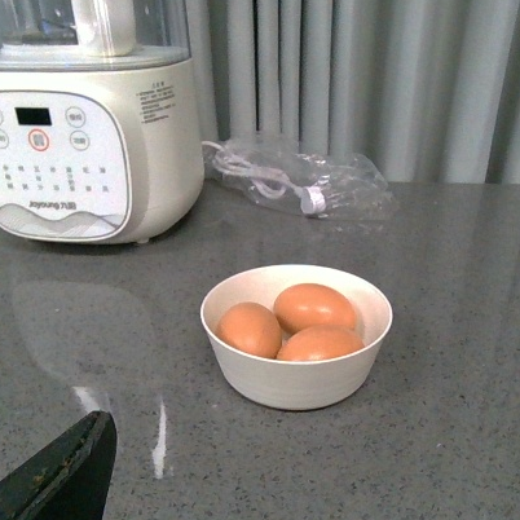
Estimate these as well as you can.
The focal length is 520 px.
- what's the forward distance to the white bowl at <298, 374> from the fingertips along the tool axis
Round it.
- ~15 centimetres.
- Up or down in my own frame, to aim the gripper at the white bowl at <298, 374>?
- Down.
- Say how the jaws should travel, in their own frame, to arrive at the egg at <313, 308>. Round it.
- 2 centimetres to the right, 10 centimetres down and 22 centimetres forward.
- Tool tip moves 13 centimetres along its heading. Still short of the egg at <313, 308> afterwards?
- Yes.
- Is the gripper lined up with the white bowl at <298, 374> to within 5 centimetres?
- No.
